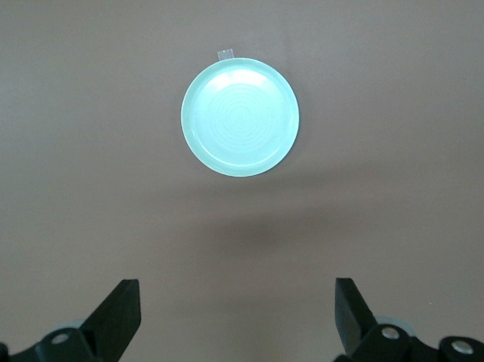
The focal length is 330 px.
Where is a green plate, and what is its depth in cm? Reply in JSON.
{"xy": [241, 117], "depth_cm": 53.1}
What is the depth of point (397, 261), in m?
0.567
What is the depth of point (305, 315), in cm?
59.1
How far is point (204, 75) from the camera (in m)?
0.520
